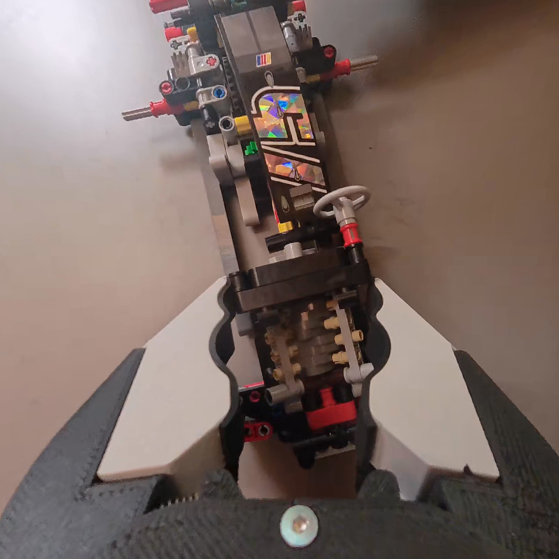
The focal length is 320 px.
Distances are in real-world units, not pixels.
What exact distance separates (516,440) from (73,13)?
0.29 m

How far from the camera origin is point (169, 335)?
99 millimetres

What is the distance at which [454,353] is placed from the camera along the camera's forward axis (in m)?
0.09

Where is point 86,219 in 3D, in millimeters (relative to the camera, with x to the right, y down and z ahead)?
(-105, -31, 188)

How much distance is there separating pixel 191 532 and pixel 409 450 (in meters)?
0.04

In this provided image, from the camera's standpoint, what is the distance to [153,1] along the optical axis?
169mm

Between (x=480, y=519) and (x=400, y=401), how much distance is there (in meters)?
0.03

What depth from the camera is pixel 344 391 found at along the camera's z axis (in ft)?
0.44

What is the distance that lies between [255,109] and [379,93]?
0.09m

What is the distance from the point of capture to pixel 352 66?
0.18m

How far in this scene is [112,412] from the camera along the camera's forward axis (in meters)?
0.07

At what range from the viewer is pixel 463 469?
0.06 metres

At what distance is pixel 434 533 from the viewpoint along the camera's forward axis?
4.4cm

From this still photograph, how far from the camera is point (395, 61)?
194mm

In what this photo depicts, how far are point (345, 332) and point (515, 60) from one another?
0.20 metres

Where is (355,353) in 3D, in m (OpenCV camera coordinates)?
(0.033, 0.032, 0.129)

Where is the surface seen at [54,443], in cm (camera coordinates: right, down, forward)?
(-4.7, 3.5, 6.6)

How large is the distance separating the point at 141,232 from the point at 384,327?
145 mm
